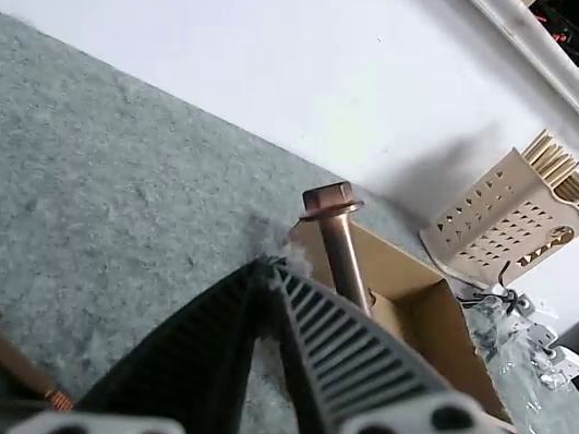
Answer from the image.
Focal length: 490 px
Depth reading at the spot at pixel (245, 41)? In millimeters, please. 450
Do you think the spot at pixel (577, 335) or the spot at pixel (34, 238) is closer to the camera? spot at pixel (34, 238)
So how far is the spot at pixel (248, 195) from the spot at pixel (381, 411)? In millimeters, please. 353
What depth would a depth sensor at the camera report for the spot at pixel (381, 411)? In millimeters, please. 78
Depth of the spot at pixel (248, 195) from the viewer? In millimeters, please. 424
